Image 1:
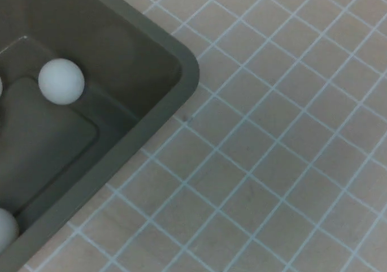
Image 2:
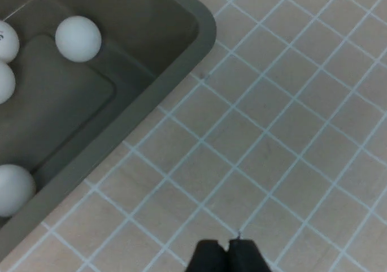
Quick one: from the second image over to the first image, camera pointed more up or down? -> up
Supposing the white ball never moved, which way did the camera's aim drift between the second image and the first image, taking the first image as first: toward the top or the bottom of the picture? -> the bottom
